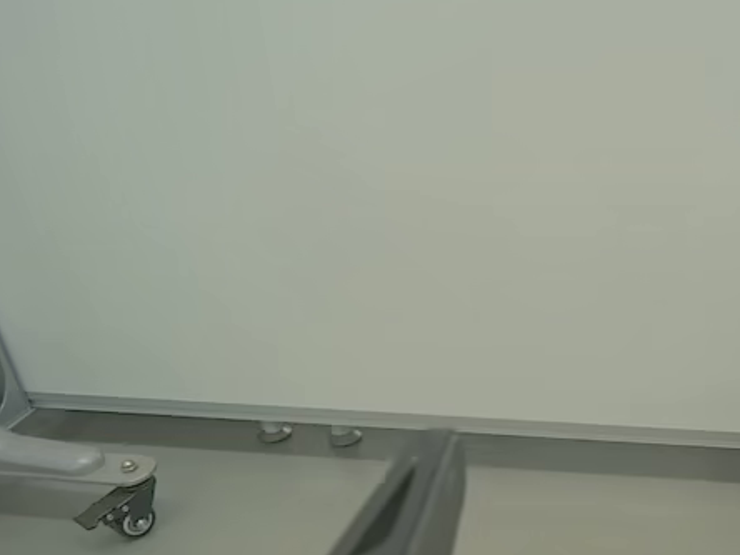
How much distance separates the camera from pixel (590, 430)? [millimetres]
830
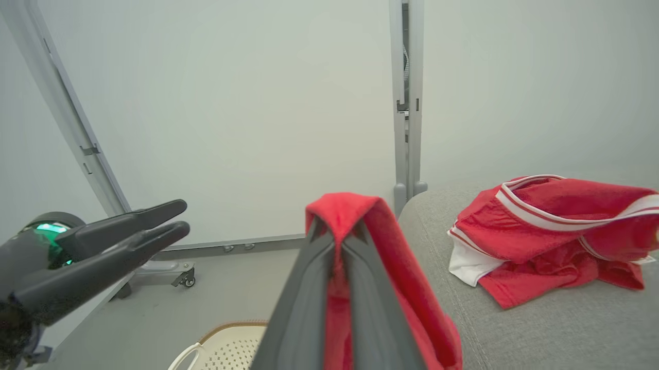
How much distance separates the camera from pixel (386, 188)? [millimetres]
828
